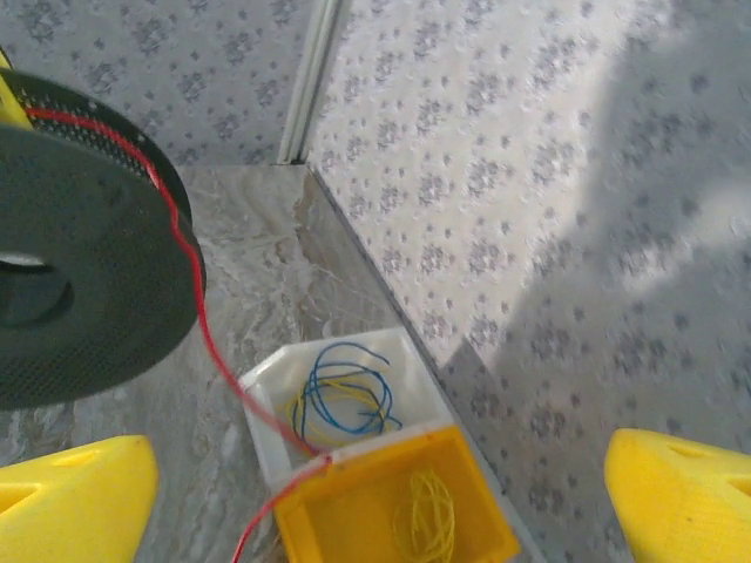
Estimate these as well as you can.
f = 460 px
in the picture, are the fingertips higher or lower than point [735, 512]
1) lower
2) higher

2

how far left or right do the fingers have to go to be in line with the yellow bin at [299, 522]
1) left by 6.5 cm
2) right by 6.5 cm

1

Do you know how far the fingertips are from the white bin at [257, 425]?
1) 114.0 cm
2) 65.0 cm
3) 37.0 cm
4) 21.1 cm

3

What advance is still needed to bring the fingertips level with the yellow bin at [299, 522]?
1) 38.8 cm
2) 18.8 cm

2

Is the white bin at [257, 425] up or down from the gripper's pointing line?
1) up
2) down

2

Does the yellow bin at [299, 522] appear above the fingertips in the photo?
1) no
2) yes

1

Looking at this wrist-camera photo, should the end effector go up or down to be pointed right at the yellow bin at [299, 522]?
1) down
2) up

1

